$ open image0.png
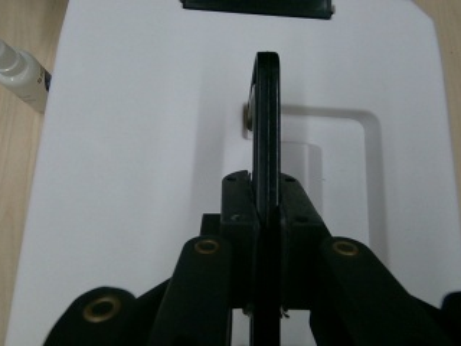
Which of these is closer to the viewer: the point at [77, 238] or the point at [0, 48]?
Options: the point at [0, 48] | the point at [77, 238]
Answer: the point at [77, 238]
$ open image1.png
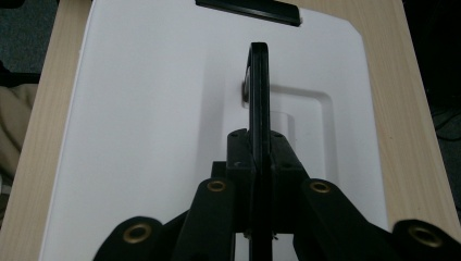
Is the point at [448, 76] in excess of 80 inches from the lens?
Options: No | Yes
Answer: No
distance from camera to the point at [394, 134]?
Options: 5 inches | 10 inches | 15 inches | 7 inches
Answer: 15 inches
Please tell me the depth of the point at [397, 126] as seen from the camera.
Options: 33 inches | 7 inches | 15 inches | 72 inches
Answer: 15 inches
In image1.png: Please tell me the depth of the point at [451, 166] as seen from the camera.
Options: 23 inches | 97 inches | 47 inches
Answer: 47 inches
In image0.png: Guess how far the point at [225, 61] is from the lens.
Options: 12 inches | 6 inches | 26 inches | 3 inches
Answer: 6 inches
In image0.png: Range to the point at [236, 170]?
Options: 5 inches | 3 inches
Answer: 5 inches
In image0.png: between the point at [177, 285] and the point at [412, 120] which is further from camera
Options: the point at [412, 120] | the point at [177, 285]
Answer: the point at [412, 120]
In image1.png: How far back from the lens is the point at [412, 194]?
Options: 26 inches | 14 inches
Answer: 14 inches
